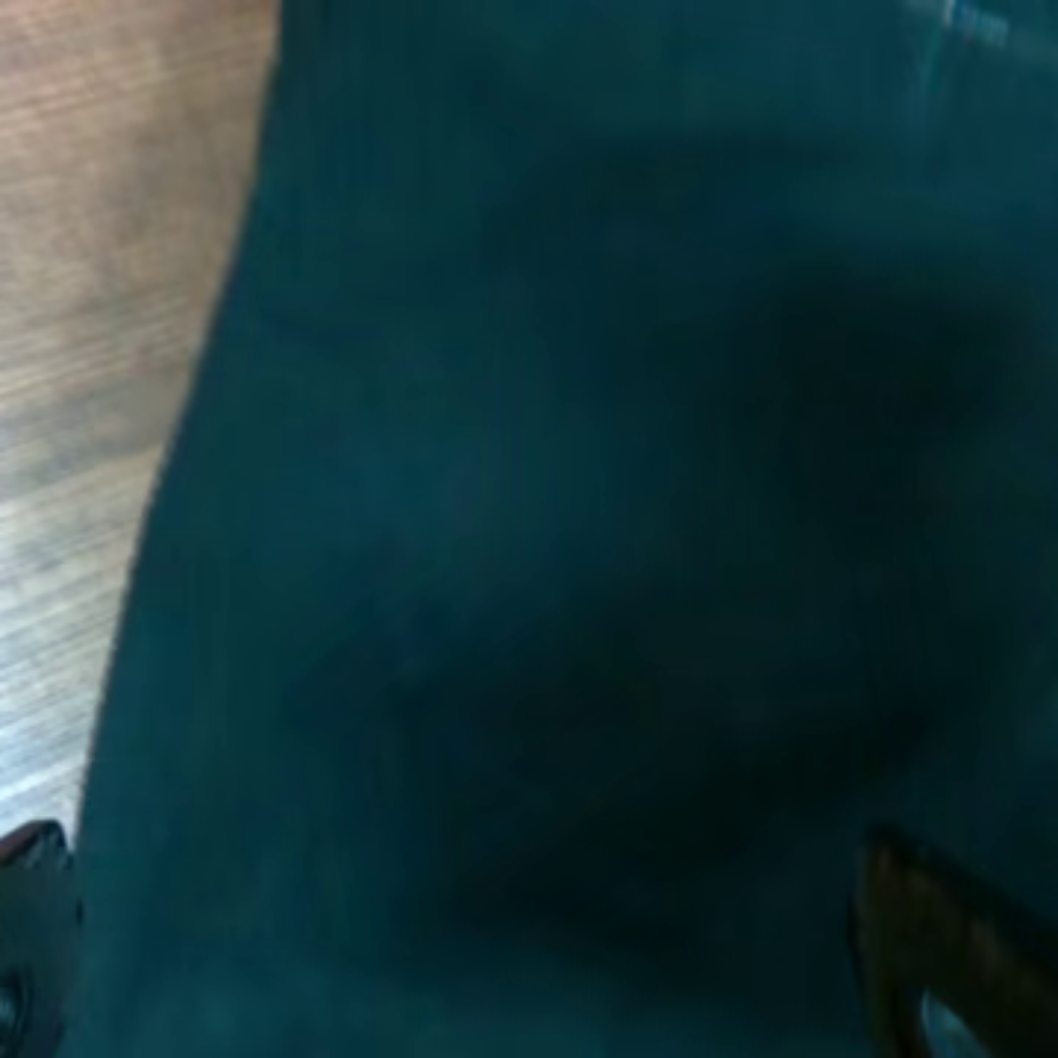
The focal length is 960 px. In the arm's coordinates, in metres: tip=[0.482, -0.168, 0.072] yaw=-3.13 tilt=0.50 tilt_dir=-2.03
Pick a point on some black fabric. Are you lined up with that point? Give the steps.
Black fabric: at (780, 495)
Going straight down, the gripper lands at: (360, 712)
Gap right in the picture ≈ 0.083 m
Gap up in the picture ≈ 0.041 m
Picture right, in the arm's axes = (cos(yaw), sin(yaw)) = (cos(-3.13), sin(-3.13)) = (-1.000, -0.012)
Picture up, in the arm's axes = (-sin(yaw), cos(yaw)) = (0.012, -1.000)
Move = gap right × picture right + gap up × picture up = 0.083 × (-1.000, -0.012) + 0.041 × (0.012, -1.000) = (-0.083, -0.042) m
Goal = tip + move = (0.482, -0.168) + (-0.083, -0.042) = (0.399, -0.210) m
Length of the move = √((-0.083)² + (-0.042)²) = 0.093 m
Lined up (within 0.02 m)? 0.093 ≥ 0.02, so no
